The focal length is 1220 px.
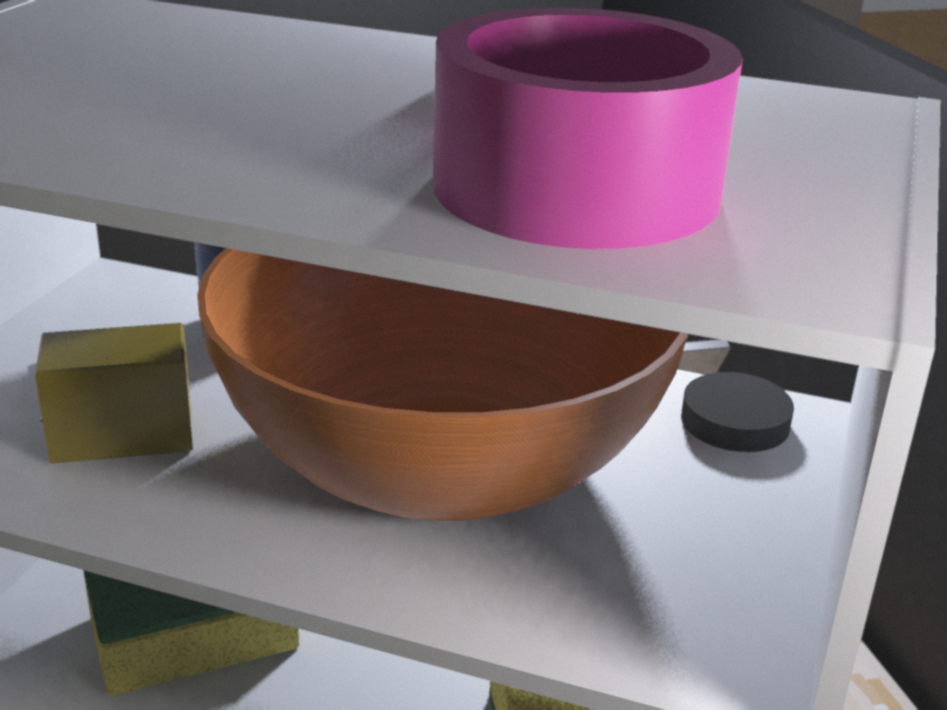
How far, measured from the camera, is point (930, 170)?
1.420ft

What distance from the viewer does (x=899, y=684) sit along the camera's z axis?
87.0 centimetres

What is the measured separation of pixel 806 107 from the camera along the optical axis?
1.612ft

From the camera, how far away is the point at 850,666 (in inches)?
14.67

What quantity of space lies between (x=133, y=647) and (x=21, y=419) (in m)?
0.127

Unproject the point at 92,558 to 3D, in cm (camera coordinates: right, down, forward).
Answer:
(-14.5, 7.8, 46.5)

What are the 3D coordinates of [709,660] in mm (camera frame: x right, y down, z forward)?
(83, 107, 427)

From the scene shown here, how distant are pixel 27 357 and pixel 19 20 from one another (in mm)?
158

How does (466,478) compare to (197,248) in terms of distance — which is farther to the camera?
(197,248)

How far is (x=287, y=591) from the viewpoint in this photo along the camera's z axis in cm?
45.1

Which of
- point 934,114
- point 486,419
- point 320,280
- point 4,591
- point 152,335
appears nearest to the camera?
point 486,419

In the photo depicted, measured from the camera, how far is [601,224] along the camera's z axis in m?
0.361

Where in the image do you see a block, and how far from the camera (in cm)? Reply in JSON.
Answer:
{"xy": [114, 392], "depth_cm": 50.4}

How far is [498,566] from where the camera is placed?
0.467 metres

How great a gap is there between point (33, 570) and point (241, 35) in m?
0.326

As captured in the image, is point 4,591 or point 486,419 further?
point 4,591

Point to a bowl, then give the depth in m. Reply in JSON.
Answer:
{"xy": [426, 372], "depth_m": 0.574}

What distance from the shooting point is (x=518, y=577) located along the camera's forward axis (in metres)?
0.462

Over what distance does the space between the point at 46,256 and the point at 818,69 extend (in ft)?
1.810
